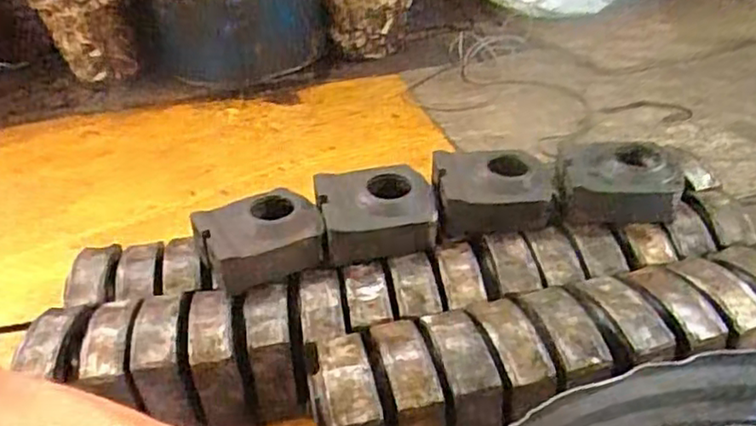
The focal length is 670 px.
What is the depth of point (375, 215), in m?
1.05
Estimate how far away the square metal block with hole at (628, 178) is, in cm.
110.3
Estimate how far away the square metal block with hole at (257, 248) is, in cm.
107.7
